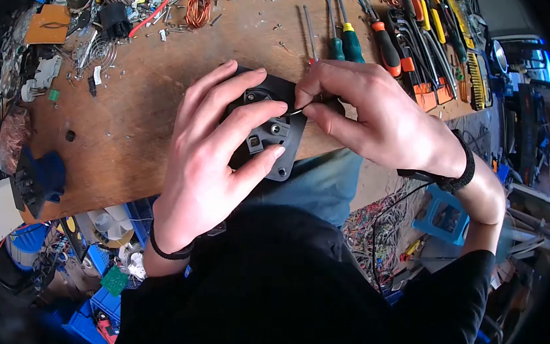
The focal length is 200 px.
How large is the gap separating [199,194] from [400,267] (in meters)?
1.746

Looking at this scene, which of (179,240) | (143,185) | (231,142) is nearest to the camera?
(231,142)

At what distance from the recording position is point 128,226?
0.625m

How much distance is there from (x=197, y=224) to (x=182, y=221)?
1.4cm

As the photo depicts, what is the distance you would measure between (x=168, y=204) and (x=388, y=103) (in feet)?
0.687

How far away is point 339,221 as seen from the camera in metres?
0.530

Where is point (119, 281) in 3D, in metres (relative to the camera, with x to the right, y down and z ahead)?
(-0.798, 0.598, 0.715)

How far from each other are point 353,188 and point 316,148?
0.955 feet

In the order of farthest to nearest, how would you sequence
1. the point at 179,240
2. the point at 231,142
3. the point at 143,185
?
the point at 143,185 → the point at 179,240 → the point at 231,142

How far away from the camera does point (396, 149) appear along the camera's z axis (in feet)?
0.478

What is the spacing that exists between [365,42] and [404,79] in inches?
3.94

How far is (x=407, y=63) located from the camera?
27.2 centimetres

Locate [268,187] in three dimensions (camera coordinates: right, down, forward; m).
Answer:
(-0.015, 0.038, 0.483)

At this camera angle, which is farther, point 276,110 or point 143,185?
point 143,185

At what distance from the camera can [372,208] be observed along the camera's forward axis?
119.4 centimetres

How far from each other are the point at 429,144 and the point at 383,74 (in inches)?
2.90

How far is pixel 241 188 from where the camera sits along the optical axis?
180 millimetres

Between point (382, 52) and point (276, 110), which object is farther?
point (382, 52)

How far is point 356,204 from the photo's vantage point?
3.851 feet

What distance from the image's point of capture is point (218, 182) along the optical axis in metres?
0.161

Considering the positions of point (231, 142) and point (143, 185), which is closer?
point (231, 142)

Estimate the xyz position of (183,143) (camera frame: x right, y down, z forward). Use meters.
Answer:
(-0.074, -0.023, 0.151)

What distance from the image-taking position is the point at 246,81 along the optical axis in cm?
16.1
